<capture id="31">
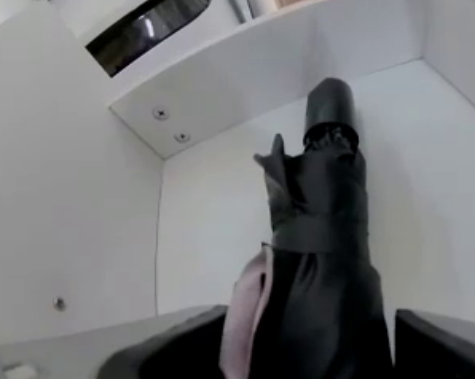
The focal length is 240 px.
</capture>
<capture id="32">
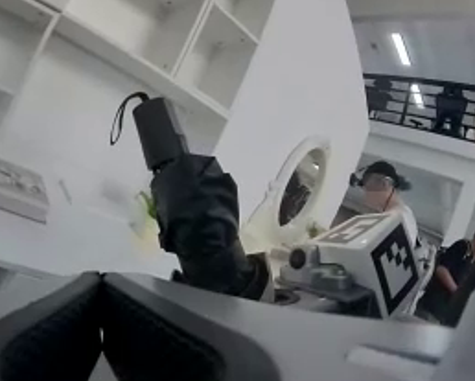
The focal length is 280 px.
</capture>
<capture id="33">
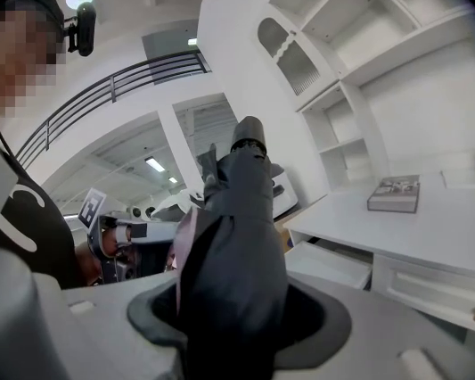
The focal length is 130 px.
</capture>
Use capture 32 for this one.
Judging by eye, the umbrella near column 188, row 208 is 19.1 centimetres from the camera.
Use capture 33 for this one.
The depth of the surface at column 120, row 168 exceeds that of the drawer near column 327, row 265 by 206.1 centimetres.
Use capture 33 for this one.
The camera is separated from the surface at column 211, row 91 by 183.8 centimetres.
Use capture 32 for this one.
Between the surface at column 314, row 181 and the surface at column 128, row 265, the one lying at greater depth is the surface at column 314, row 181.
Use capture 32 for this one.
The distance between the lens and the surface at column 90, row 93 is 88.6 centimetres.
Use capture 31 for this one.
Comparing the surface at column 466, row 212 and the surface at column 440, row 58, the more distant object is the surface at column 440, row 58.
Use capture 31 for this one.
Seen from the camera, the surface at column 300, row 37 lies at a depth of 17.1 centimetres.
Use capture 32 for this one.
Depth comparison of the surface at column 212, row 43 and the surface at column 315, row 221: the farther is the surface at column 315, row 221.
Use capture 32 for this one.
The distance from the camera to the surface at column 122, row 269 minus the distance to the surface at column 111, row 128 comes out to -36.0 centimetres.
